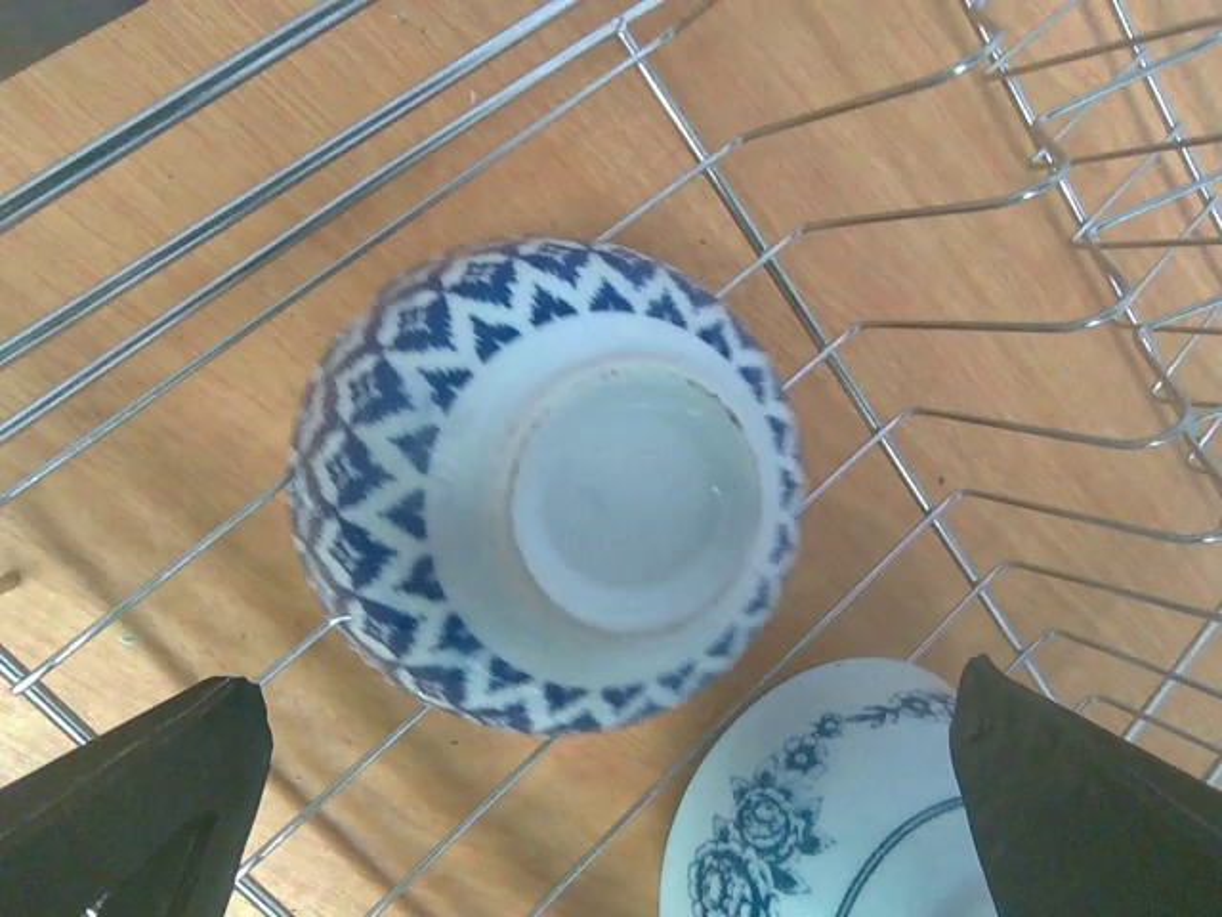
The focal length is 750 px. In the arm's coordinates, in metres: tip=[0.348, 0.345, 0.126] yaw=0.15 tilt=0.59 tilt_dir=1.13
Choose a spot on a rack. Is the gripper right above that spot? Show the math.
Rack: pixel (1089, 81)
Going straight down, the gripper lands at: (534, 651)
Gap right in the image ≈ 0.231 m
Gap up in the image ≈ 0.177 m
Image right, in the arm's axes = (cos(yaw), sin(yaw)) = (cos(0.15), sin(0.15)) = (0.989, 0.149)
Image up, in the arm's axes = (-sin(yaw), cos(yaw)) = (-0.149, 0.989)
Move = gap right * image right + gap up * image up = 0.231 * (0.989, 0.149) + 0.177 * (-0.149, 0.989) = (0.202, 0.209) m
New position = tip + move = (0.348, 0.345) + (0.202, 0.209) = (0.550, 0.554) m
Length of the move = sqrt(0.202^2 + 0.209^2) = 0.291 m
Lined up (within 0.02 m)? 0.291 >= 0.02, so no
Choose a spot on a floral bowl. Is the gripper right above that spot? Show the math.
Floral bowl: pixel (545, 491)
Going straight down, the gripper lands at: (534, 651)
Gap right in the image ≈ 0.000 m
Gap up in the image ≈ 0.028 m
Image right, in the arm's axes = (cos(yaw), sin(yaw)) = (cos(0.15), sin(0.15)) = (0.989, 0.149)
Image up, in the arm's axes = (-sin(yaw), cos(yaw)) = (-0.149, 0.989)
Move = gap right * image right + gap up * image up = 0.000 * (0.989, 0.149) + 0.028 * (-0.149, 0.989) = (-0.004, 0.028) m
New position = tip + move = (0.348, 0.345) + (-0.004, 0.028) = (0.344, 0.373) m
Length of the move = sqrt((-0.004)^2 + 0.028^2) = 0.028 m
Lined up (within 0.02 m)? 0.028 >= 0.02, so no
